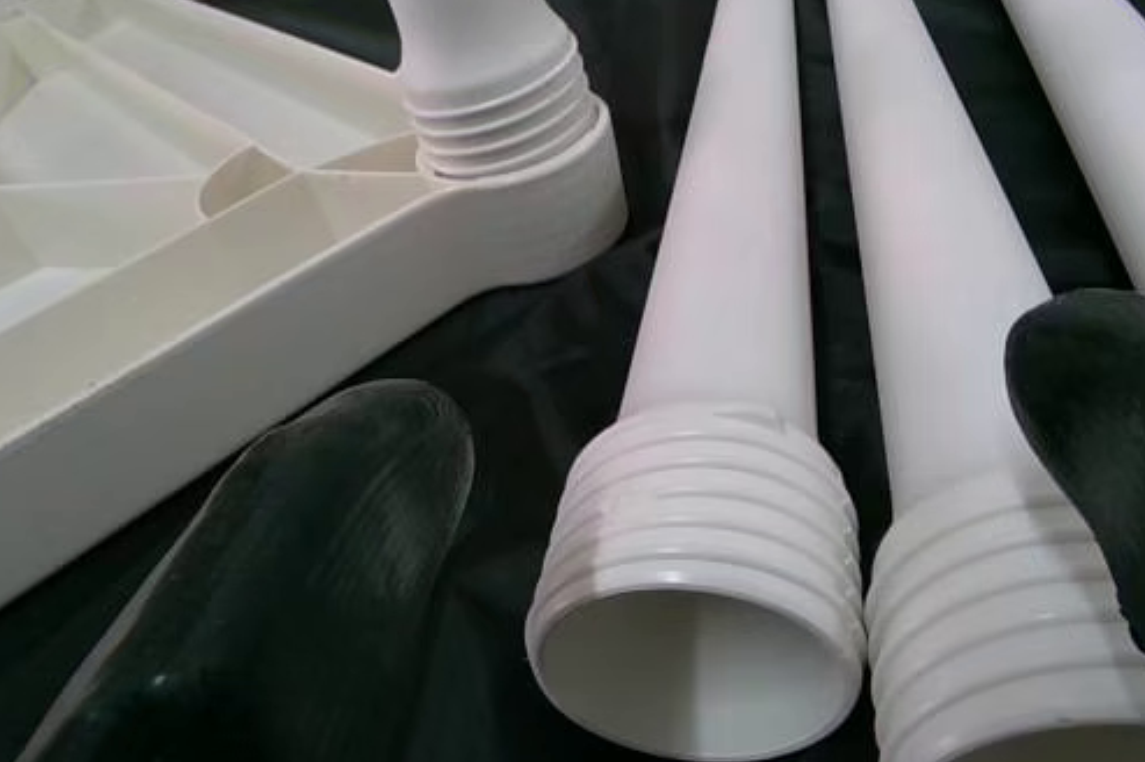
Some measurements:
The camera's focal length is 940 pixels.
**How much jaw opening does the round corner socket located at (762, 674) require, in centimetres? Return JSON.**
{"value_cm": 3.9}

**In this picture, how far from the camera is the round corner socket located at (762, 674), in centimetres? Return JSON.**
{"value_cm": 12.3}

